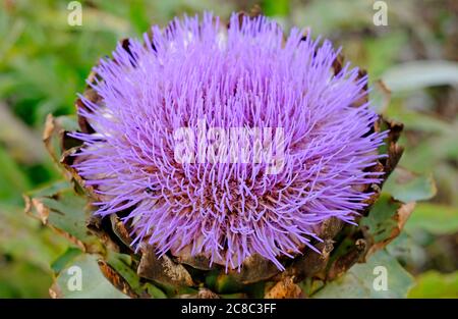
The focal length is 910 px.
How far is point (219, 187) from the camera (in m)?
0.340
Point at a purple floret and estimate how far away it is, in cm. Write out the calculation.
Location: (229, 100)
Opposite edges: (73, 134), (376, 149)
Apparent size = √((376 − 73)² + (149 − 134)²) = 303 px
Physical size ≈ 11.5 cm
Distance = focal length × physical size / apparent size = 910 × 11.5 / 303 = 34.5 cm
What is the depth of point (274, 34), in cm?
38.2
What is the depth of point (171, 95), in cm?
35.0
